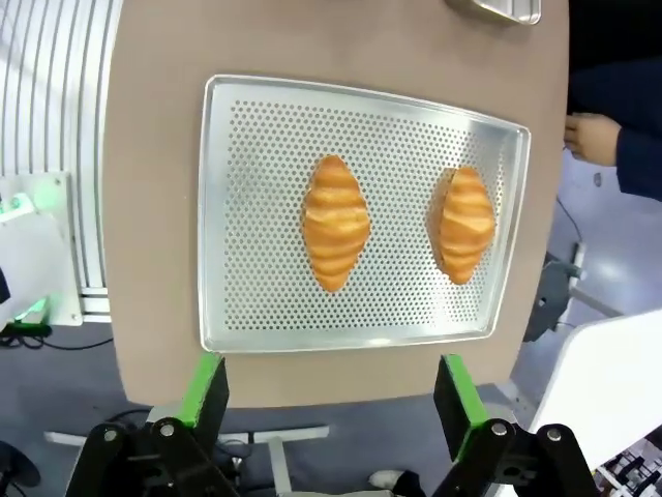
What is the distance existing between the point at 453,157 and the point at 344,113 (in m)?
0.146

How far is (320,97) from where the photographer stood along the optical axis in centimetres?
37.6

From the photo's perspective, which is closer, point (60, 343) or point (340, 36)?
point (340, 36)

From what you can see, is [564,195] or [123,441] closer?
[123,441]

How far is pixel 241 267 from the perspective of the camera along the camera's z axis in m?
0.409

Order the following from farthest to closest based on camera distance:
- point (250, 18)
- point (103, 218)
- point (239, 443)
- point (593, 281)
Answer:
point (593, 281) → point (239, 443) → point (103, 218) → point (250, 18)

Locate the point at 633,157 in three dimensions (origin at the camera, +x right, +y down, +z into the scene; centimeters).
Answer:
(49.2, -15.9, 45.3)

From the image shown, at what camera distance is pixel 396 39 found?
0.375 meters

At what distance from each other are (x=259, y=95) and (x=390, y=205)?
0.193 m

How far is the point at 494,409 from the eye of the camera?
3.91 inches

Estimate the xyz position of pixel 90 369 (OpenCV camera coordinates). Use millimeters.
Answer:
(-1006, 474, 1285)

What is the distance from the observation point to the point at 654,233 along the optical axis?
189.4 centimetres

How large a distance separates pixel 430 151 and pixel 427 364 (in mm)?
298

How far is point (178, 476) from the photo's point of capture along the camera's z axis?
7.3 centimetres

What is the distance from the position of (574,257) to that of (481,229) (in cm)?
171.7

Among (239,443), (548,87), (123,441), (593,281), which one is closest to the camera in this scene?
(123,441)

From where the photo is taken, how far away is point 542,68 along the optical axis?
0.426m

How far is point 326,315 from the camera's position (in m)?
0.450

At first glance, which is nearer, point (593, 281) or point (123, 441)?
point (123, 441)

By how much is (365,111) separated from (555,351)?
2102 millimetres

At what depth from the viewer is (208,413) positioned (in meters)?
0.109

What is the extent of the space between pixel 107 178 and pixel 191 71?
0.473 ft

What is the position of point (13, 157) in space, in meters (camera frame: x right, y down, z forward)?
(-0.489, -0.150, 0.411)
